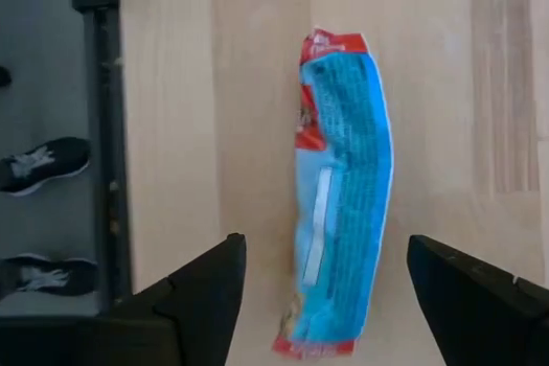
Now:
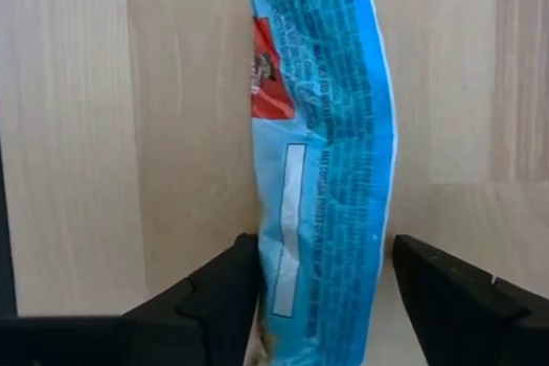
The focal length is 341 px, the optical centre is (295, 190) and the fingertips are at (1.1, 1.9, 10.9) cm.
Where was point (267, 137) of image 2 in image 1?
[306, 162]
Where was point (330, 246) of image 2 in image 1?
[345, 239]
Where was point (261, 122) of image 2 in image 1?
[303, 152]
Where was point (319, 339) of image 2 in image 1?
[334, 301]
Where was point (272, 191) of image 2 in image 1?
[307, 200]
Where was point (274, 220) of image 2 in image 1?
[308, 219]
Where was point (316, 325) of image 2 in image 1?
[332, 292]
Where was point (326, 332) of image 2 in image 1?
[339, 296]
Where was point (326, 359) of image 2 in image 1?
[338, 317]
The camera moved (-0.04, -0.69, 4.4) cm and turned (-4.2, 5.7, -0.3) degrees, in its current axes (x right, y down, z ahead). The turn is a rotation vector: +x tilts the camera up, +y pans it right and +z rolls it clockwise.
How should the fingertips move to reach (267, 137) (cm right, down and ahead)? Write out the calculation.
Match in image 1: (306, 162)
Lens distortion: small
With the camera's turn undone = (306, 162) rotated by (4.2, -5.7, 0.3) degrees = (272, 137)
Shift in x = 272 − 267 = 5 px, too small to triangulate
Estimated depth ≈ 9.0 cm
Right of the camera = (x − centre x) × depth ÷ focal length = (267 − 295) × 9.0 ÷ 341 = -0.7 cm
Down from the camera = (y − centre y) × depth ÷ focal length = (137 − 190) × 9.0 ÷ 341 = -1.4 cm
Offset = (right, down, depth) − fingertips = (-0.7, -1.4, 9.0) − (1.1, 1.9, 10.9) = (-1.8, -3.3, -1.9) cm
Is that point where the fingertips would close? no
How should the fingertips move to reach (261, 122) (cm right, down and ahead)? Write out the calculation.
Match in image 1: (303, 152)
Lens distortion: small
With the camera's turn undone = (303, 152) rotated by (4.2, -5.7, 0.3) degrees = (269, 126)
Shift in x = 269 − 261 = 8 px, too small to triangulate
Estimated depth ≈ 9.0 cm
Right of the camera = (x − centre x) × depth ÷ focal length = (261 − 295) × 9.0 ÷ 341 = -0.9 cm
Down from the camera = (y − centre y) × depth ÷ focal length = (122 − 190) × 9.0 ÷ 341 = -1.8 cm
Offset = (right, down, depth) − fingertips = (-0.9, -1.8, 9.0) − (1.1, 1.9, 10.9) = (-2.0, -3.7, -1.9) cm
Is that point where the fingertips would close? no
